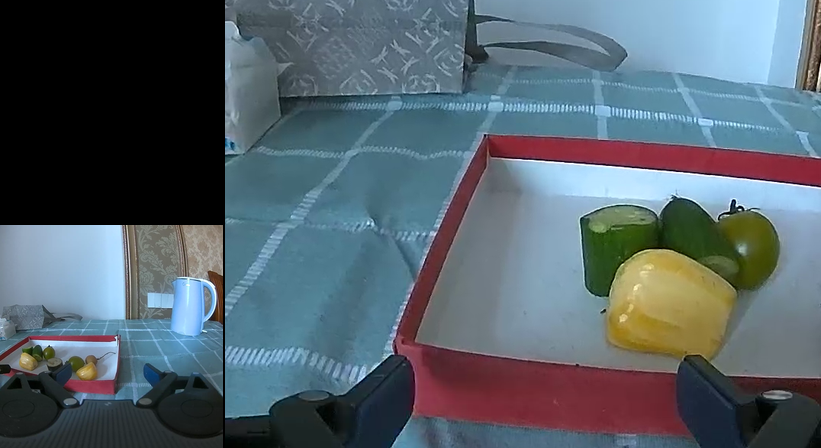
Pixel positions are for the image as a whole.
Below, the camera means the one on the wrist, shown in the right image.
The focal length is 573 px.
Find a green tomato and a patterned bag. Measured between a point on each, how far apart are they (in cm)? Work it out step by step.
Green tomato: pixel (753, 244), depth ≈ 24.8 cm
Patterned bag: pixel (347, 34), depth ≈ 47.0 cm
Difference across the image ≈ 32.7 cm
Depth difference = 47.0 - 24.8 = 22.2 cm
Total distance = √(difference across the image² + depth difference²) = √(32.7² + 22.2²) = 39.5 cm
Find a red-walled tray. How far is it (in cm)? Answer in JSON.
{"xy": [448, 248], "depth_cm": 24.7}
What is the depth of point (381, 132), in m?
0.42
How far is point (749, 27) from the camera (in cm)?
75.2
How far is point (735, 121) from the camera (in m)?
0.49
